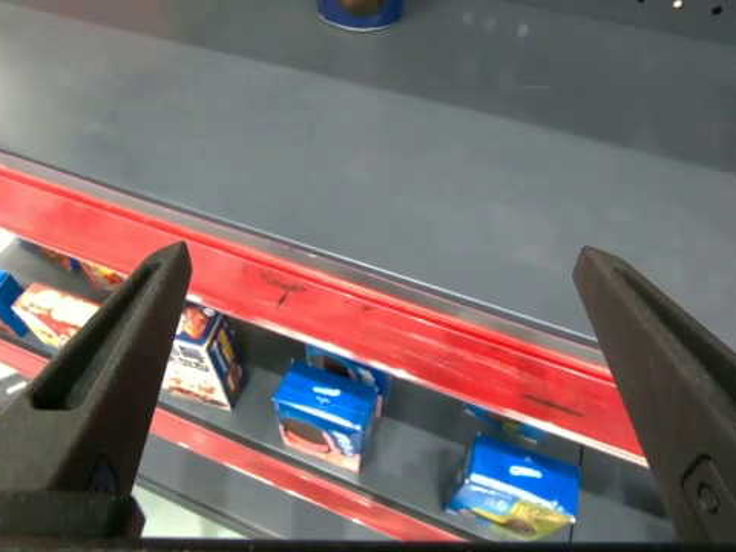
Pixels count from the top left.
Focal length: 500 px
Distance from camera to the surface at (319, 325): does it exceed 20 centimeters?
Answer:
Yep.
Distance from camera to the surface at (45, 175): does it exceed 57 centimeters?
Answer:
Nope.
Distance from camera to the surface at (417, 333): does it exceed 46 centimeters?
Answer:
Nope.
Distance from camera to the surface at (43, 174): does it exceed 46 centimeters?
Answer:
Nope.
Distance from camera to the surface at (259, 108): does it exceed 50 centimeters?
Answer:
Nope.
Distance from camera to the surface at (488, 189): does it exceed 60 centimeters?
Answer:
Nope.
